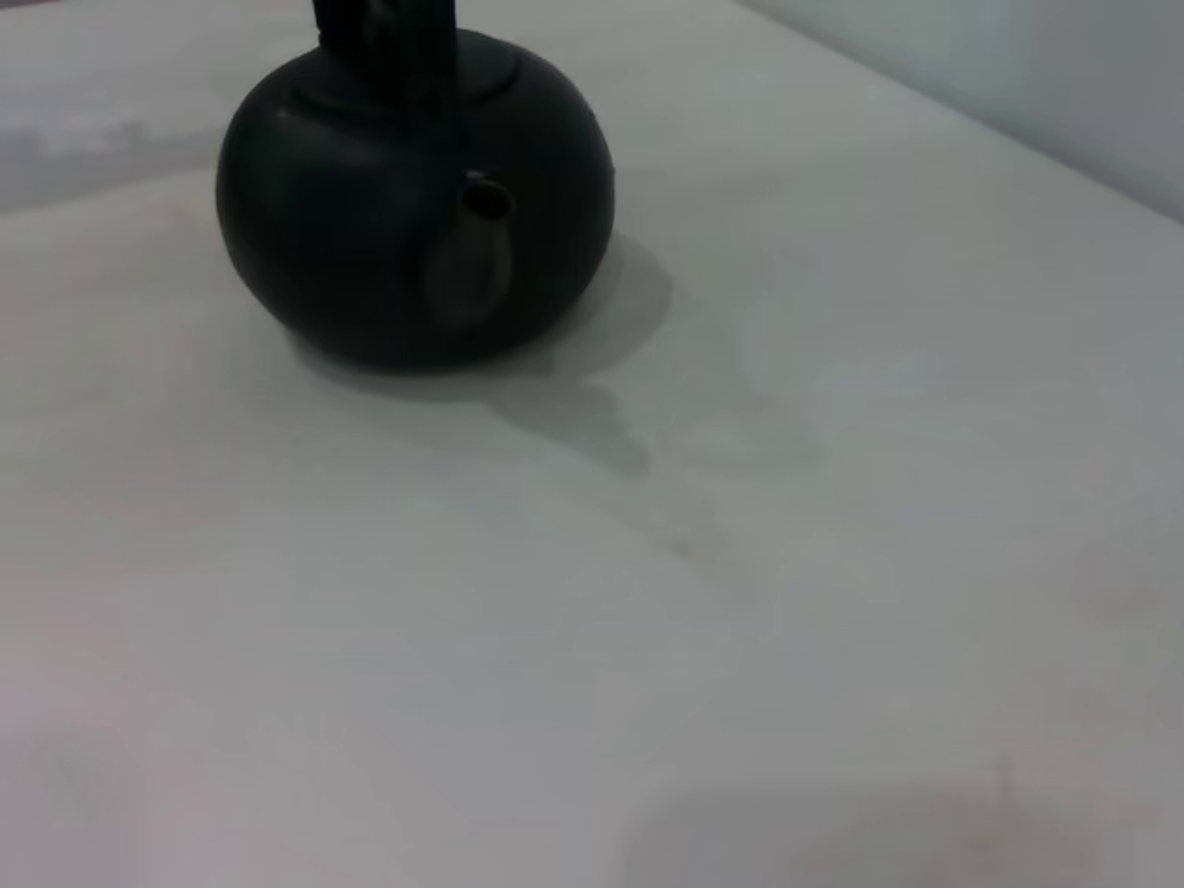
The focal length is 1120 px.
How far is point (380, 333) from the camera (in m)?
0.35
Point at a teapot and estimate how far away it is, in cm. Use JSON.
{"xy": [411, 195], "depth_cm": 31.9}
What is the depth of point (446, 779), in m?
0.25
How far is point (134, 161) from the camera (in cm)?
52.1
